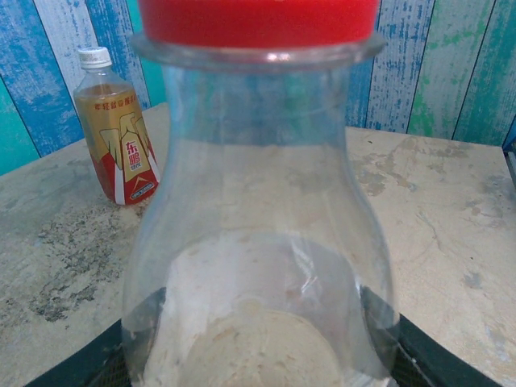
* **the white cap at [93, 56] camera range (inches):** 13
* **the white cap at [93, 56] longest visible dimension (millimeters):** 29
